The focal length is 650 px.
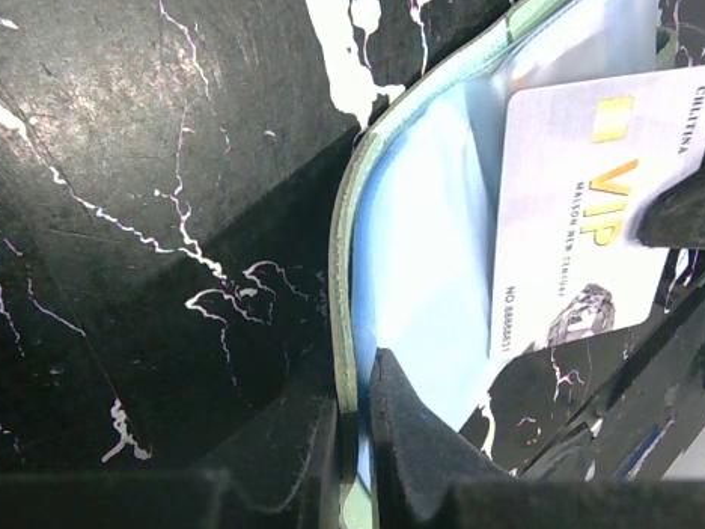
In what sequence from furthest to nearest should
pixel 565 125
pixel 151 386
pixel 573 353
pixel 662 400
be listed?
pixel 662 400 > pixel 573 353 > pixel 565 125 > pixel 151 386

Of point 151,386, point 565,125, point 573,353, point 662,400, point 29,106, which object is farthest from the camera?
point 662,400

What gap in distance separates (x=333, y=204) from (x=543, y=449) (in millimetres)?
174

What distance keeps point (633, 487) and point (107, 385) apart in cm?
10.0

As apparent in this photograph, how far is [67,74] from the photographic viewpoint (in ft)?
0.31

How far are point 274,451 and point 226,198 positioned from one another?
0.05 meters

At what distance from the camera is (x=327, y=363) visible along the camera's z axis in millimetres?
134

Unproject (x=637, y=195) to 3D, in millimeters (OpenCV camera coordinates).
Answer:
(75, -18, 169)

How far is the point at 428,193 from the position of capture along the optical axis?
14.6cm

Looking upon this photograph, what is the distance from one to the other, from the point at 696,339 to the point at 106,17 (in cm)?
35.8

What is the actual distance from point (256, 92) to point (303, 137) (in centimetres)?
1.4

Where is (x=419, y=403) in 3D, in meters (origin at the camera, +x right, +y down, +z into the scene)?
(0.011, 0.023, 0.105)

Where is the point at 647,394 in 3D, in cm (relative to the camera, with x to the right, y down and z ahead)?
(15.4, 6.8, 33.5)

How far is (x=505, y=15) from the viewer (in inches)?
6.06

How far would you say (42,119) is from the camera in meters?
0.09

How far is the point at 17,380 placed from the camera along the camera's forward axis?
10.3 centimetres

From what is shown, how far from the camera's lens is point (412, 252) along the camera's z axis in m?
0.15

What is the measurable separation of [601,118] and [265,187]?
0.267 ft

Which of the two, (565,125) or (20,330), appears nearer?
(20,330)

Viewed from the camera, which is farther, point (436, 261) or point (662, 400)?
point (662, 400)

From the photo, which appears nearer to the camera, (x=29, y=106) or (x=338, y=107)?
(x=29, y=106)

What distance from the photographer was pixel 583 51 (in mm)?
162

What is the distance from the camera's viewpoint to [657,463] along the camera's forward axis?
0.39 metres
